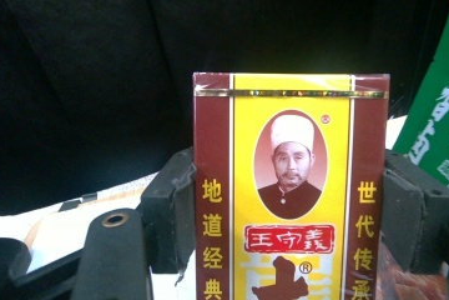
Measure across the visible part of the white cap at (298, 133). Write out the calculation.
Real size ≈ 1.3 cm
Edge pixels: (271, 132), (313, 134)
Size in pixels = √((313 - 271)² + (134 - 132)²) = 42 px
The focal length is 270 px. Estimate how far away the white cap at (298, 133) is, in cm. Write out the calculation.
Depth = focal length · real size / size in pixels = 270 · 1.3 / 42 = 8.4 cm
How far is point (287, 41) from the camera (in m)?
1.08
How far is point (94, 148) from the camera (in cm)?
102.4
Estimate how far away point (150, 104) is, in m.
1.03
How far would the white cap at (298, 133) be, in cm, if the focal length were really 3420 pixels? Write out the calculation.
Depth = focal length · real size / size in pixels = 3420 · 1.3 / 42 = 105.9 cm
